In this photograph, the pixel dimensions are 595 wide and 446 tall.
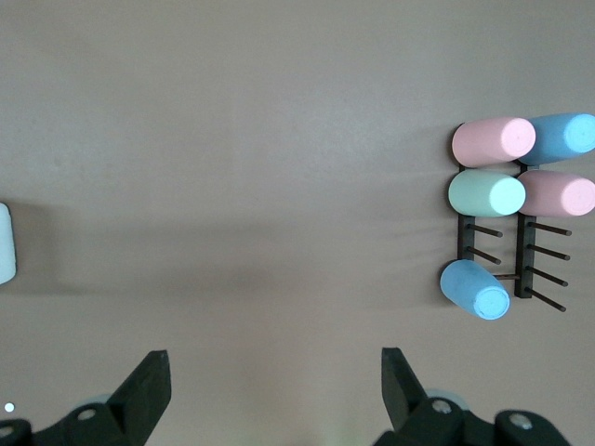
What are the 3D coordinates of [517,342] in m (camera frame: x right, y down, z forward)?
(0.403, 0.219, 0.660)

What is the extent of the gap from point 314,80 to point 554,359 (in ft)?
2.199

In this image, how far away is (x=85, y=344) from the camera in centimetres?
66.0

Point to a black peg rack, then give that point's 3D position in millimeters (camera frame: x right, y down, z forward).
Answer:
[525, 251], at (394, 47, 623)

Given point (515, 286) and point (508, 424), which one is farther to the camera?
point (515, 286)

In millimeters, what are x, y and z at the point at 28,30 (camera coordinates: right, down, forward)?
(-439, -315, 579)

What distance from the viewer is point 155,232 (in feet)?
2.064

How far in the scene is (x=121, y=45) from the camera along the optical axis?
58.2cm

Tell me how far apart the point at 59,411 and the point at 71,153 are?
0.487 m

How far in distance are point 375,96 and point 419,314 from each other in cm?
39.3

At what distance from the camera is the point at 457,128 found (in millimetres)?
601

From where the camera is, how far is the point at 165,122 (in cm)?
60.1

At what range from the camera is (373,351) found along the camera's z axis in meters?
0.663

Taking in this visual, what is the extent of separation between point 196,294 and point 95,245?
0.197 metres

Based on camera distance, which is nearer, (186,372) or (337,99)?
(337,99)

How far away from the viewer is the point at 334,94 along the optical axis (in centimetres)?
59.5

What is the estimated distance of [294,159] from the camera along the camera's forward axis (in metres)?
0.611
